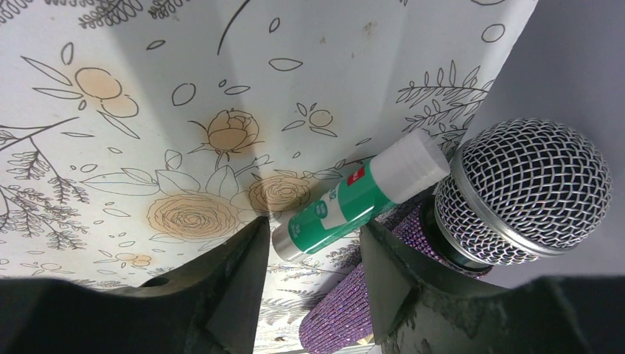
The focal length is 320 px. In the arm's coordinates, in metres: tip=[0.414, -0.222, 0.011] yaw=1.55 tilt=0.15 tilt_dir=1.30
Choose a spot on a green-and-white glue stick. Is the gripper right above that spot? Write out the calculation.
Green-and-white glue stick: pixel (409, 167)
Spot straight below the gripper: (313, 219)
Offset right in the picture ≈ 0.030 m
Offset up in the picture ≈ 0.050 m
Picture right, in the arm's axes = (cos(yaw), sin(yaw)) = (cos(1.55), sin(1.55)) = (0.021, 1.000)
Picture up, in the arm's axes = (-sin(yaw), cos(yaw)) = (-1.000, 0.021)
Move = offset right * picture right + offset up * picture up = 0.030 * (0.021, 1.000) + 0.050 * (-1.000, 0.021) = (-0.049, 0.031) m
Target = tip + move = (0.414, -0.222) + (-0.049, 0.031) = (0.365, -0.191) m
Distance to move = sqrt((-0.049)^2 + 0.031^2) = 0.058 m
Lined up (within 0.02 m)? 0.058 >= 0.02, so no
